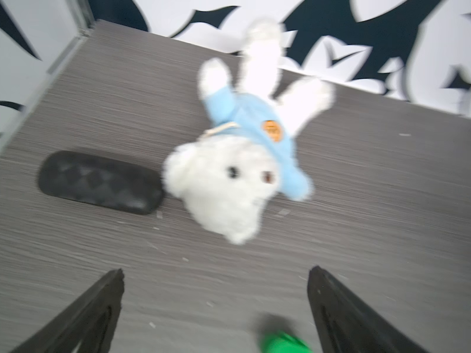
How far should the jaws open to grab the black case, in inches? 2.4 in.
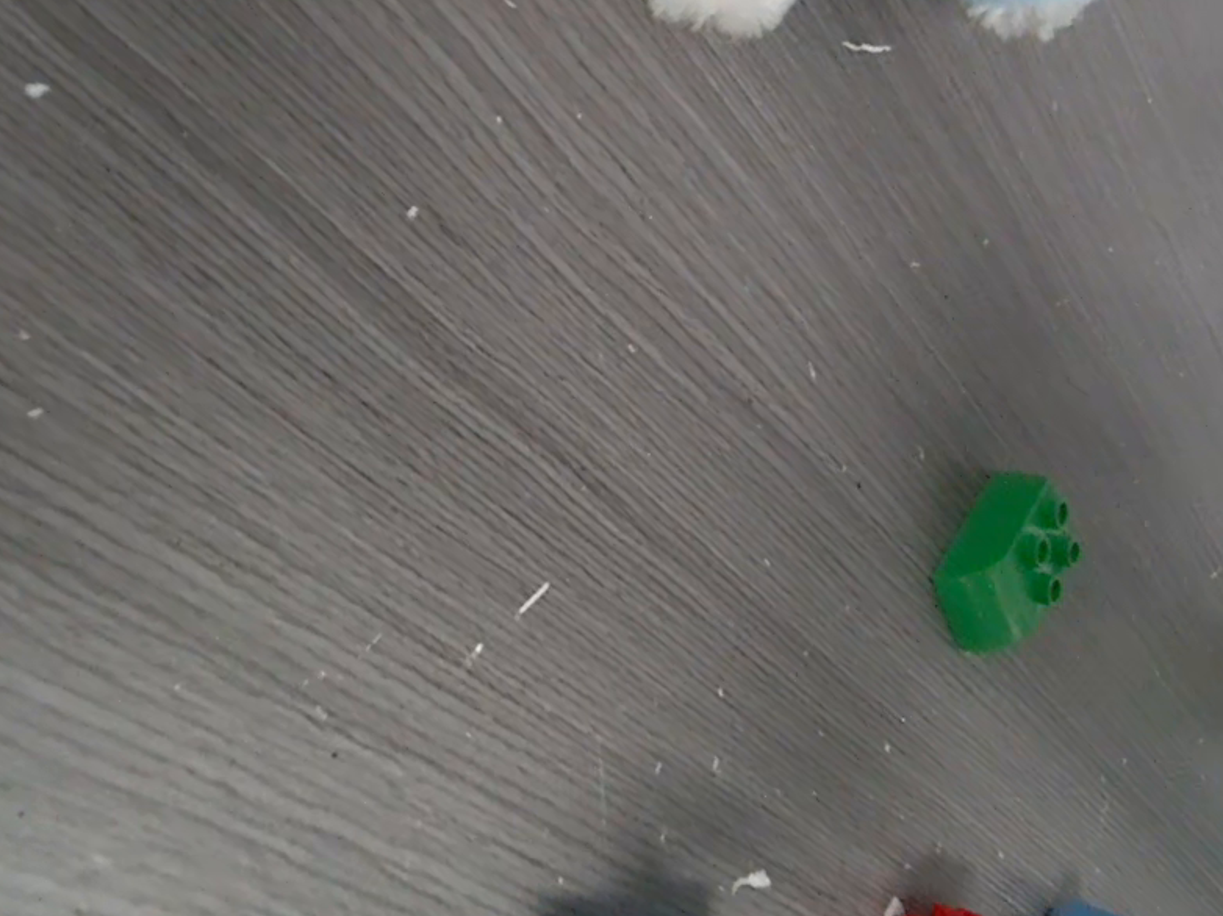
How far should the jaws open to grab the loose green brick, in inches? 1.4 in.
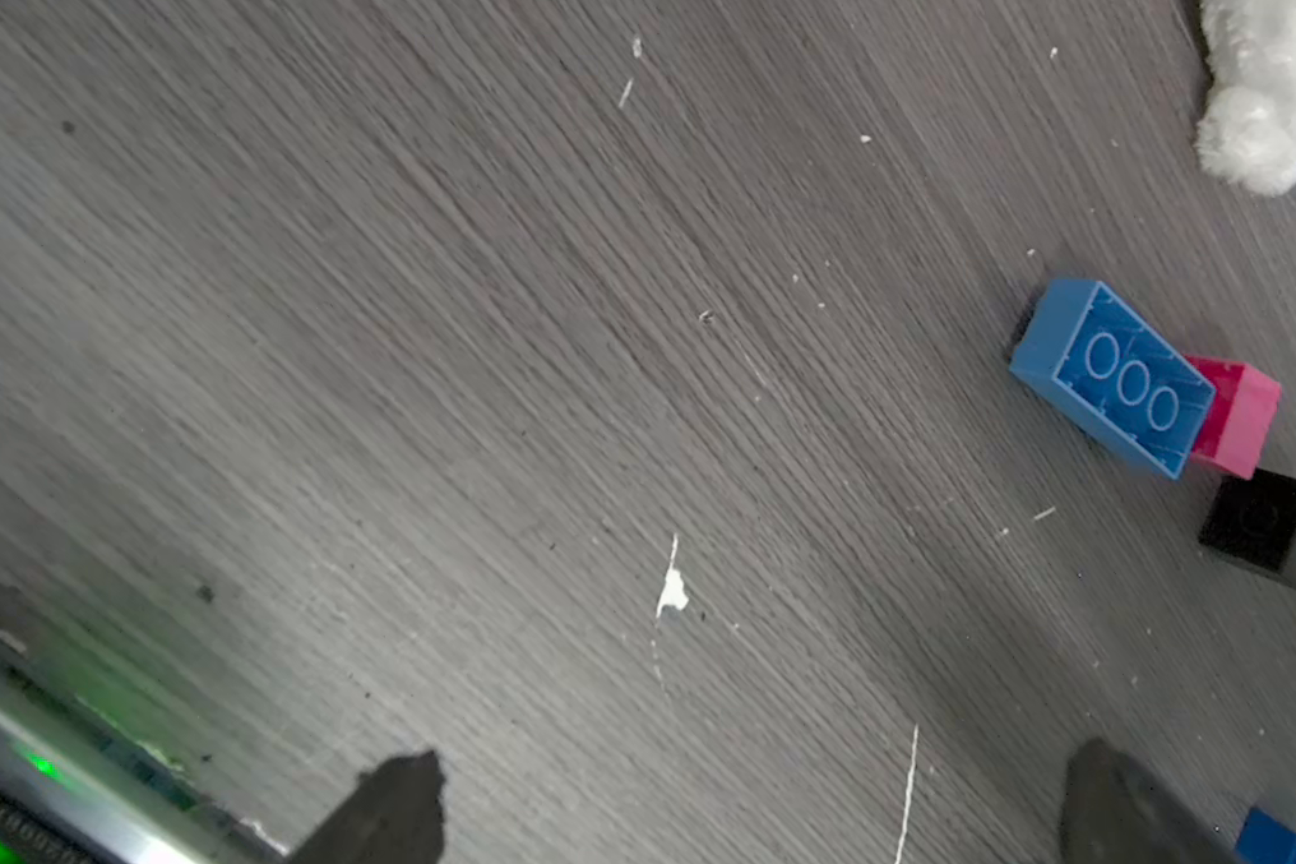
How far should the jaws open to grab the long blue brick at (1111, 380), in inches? 1.5 in.
